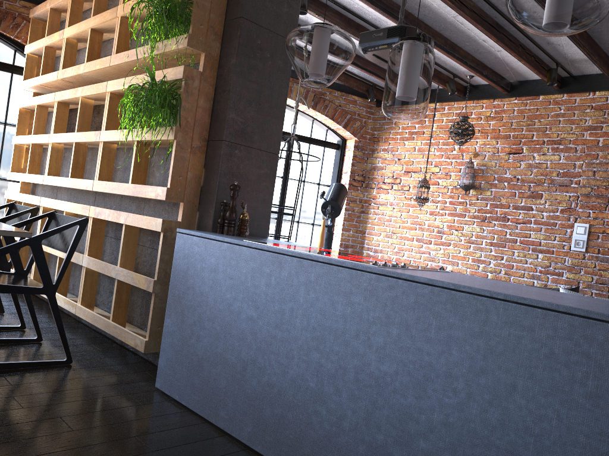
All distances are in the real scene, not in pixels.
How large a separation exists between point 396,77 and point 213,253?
3.71ft

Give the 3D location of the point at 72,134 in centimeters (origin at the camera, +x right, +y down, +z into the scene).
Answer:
(-167, -70, 380)

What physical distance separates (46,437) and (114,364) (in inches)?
39.6

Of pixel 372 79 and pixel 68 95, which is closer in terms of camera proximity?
pixel 68 95

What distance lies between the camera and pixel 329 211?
5.41 m

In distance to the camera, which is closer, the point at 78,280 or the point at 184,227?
the point at 184,227

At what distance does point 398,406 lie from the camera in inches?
66.4

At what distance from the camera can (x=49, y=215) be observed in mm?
3208

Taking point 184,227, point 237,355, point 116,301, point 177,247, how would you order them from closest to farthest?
point 237,355 < point 177,247 < point 184,227 < point 116,301

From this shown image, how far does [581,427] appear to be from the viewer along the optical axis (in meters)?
1.31

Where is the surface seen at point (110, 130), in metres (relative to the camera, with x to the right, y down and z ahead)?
(-1.28, -0.67, 3.49)

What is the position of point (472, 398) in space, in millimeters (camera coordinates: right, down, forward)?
(483, 482, 1517)

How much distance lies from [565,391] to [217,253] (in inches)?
61.6

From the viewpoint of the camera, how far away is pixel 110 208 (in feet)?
12.2

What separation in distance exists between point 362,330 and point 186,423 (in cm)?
104

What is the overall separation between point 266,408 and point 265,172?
1.43 m

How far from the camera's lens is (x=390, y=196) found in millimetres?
6466

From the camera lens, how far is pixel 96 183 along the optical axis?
11.3 ft

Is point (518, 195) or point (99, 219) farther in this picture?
point (518, 195)

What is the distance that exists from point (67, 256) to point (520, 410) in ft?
7.77

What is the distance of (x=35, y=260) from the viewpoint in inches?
108

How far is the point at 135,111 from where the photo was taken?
2.89 m

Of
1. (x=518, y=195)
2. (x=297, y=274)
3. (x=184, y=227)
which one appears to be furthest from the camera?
(x=518, y=195)
